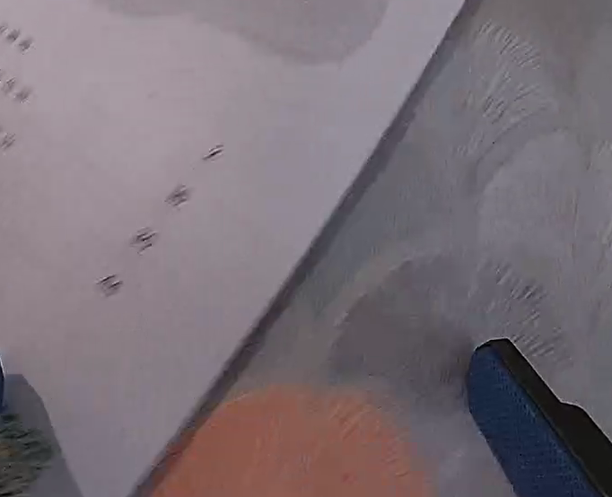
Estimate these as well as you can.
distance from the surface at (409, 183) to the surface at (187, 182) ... 5.0 cm
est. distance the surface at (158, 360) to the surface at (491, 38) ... 11.4 cm
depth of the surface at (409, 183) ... 12.3 cm
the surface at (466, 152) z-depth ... 12.4 cm
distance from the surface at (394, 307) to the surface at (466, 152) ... 4.0 cm
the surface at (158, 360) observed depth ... 11.3 cm
